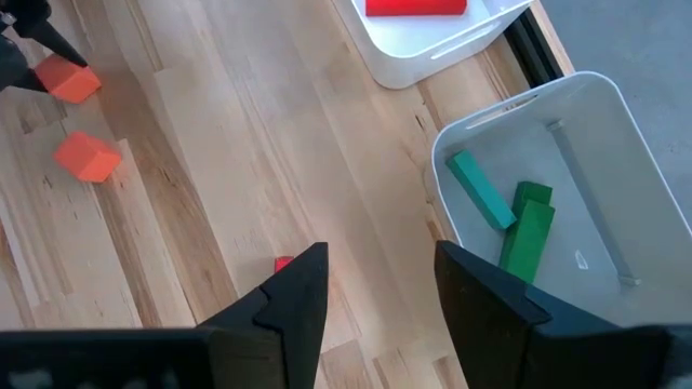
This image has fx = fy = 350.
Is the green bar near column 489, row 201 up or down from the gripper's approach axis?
down

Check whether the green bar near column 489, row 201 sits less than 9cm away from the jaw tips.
no

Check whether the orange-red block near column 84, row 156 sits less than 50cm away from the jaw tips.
yes

